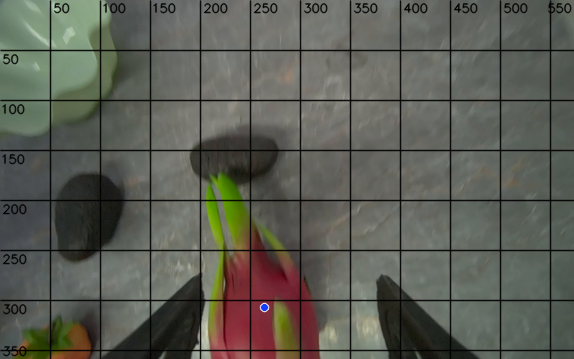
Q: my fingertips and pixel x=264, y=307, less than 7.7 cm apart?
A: yes
